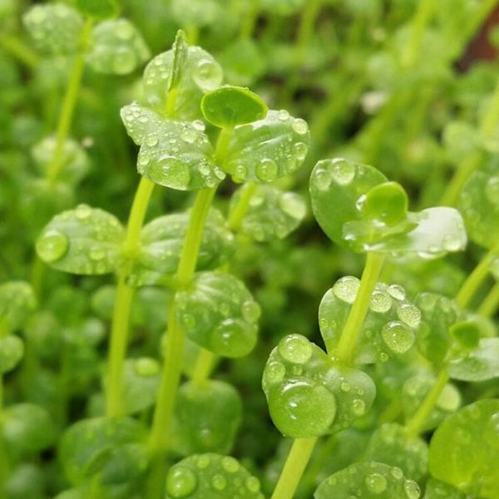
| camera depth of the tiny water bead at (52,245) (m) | 0.148 |
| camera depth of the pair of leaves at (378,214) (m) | 0.124 |
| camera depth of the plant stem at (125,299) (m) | 0.155 |
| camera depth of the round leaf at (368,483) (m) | 0.130 |
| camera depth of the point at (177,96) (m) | 0.142 |
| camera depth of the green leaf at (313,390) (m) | 0.125 |
